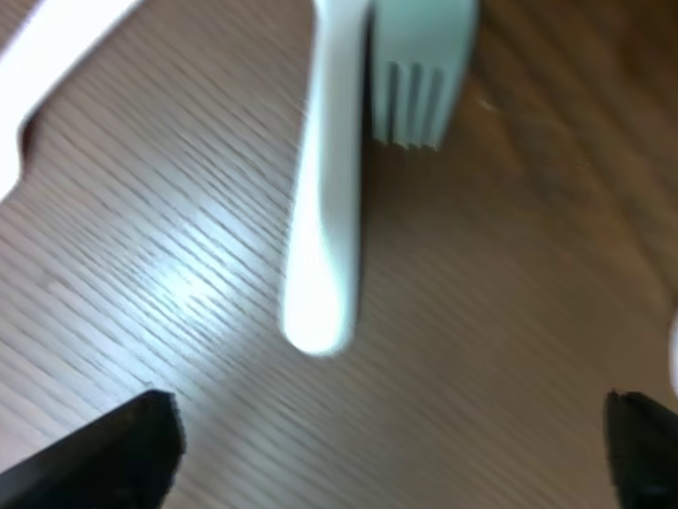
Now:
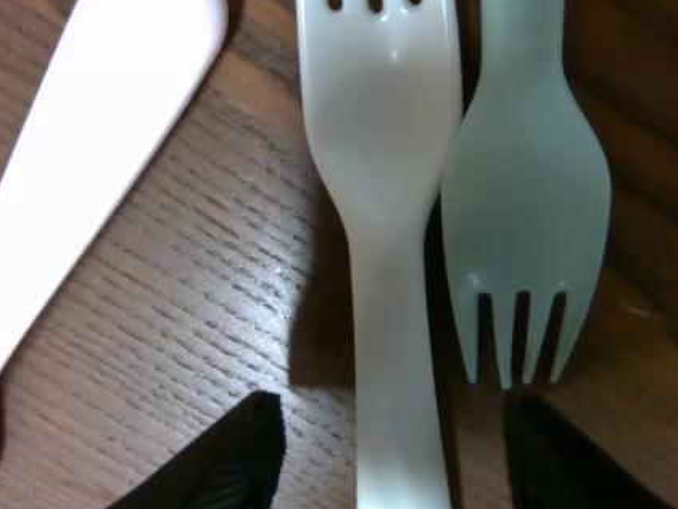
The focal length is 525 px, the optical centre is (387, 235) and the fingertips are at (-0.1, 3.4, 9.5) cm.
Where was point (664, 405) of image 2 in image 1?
[494, 171]
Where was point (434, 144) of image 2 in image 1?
out of view
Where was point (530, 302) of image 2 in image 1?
[421, 72]
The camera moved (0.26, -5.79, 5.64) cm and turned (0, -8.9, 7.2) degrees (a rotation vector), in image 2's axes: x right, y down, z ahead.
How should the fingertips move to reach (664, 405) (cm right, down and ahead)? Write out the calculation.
In image 1: (494, 171)
Lens distortion: small
Without the rotation = (494, 171) rotated by (0, 8.9, -7.2) degrees = (573, 149)
Parallax in y = 149 − 405 = -256 px
Pixels from centre = 149 − 235 = -86 px
Depth = (focal length × move down − pixels from centre × move ahead) / parallax = (525 × (-5.79) − (-86) × 5.64) / (-256) = (-3039.75 − (-485.04)) / (-256) = -2554.71 / (-256) = 10.0 cm
Right of the camera = (x − centre x) × depth / focal length = (664 − 387) × 10.0 / 525 = 5.3 cm
Down from the camera = (y − centre y) × depth / focal length = (405 − 235) × 10.0 / 525 = 3.2 cm
From the fingertips = (right, down, depth) − fingertips = (5.3, 3.2, 10.0) − (-0.1, 3.4, 9.5) = (5.4, -0.2, 0.5) cm
Between the fingers? no
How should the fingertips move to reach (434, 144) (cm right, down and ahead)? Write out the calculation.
In image 1: out of view, so can't triangulate
Estimated depth ≈ 8.5 cm
Right of the camera = (x − centre x) × depth / focal length = (434 − 387) × 8.5 / 525 = 0.8 cm
Down from the camera = (y − centre y) × depth / focal length = (144 − 235) × 8.5 / 525 = -1.5 cm
From the fingertips = (right, down, depth) − fingertips = (0.8, -1.5, 8.5) − (-0.1, 3.4, 9.5) = (0.9, -4.9, -1.0) cm
Between the fingers? no
